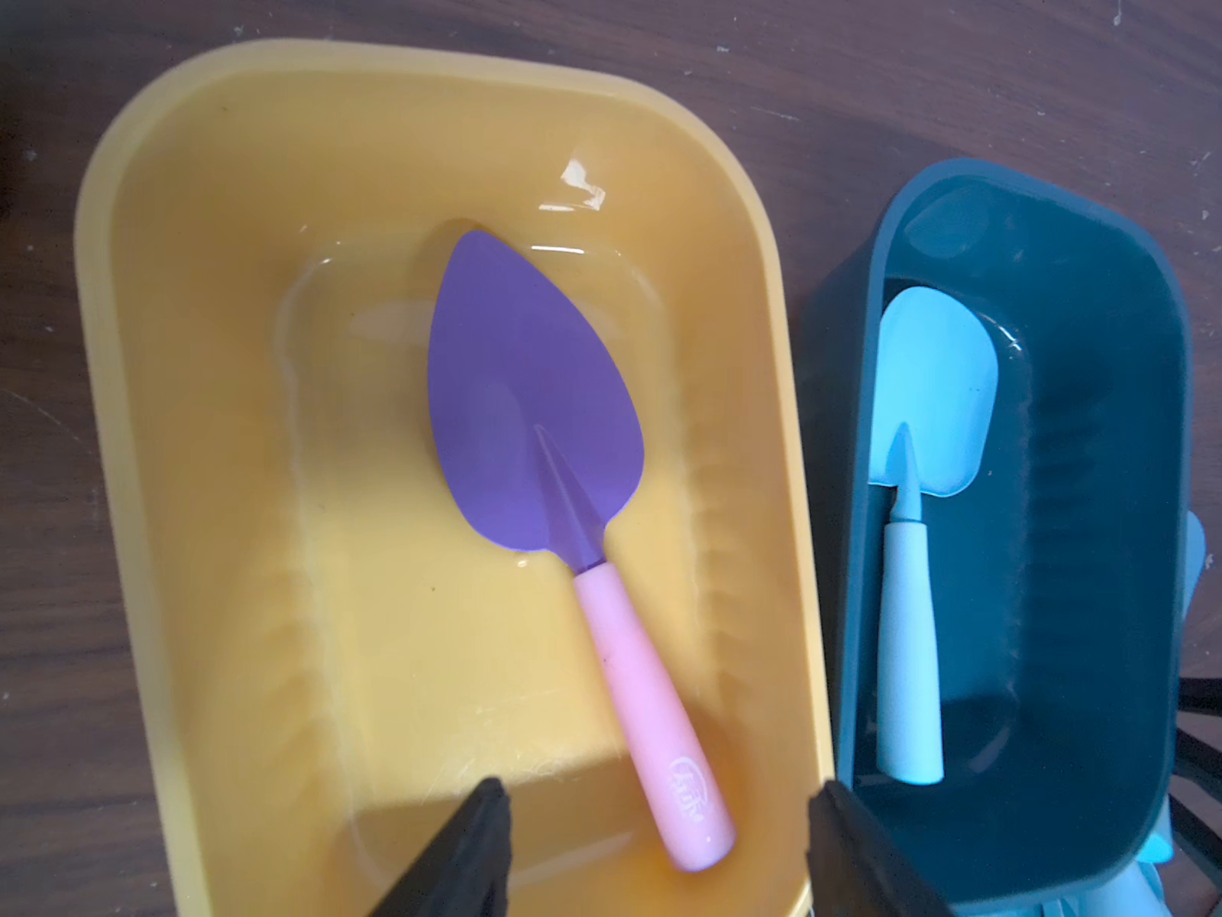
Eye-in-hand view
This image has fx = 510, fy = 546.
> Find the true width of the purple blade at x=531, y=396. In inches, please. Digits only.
2.7
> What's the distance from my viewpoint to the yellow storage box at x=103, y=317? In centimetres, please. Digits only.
10.4
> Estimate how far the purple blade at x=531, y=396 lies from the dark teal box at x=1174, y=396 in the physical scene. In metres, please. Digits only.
0.263
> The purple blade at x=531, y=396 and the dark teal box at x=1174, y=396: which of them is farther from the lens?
dark teal box
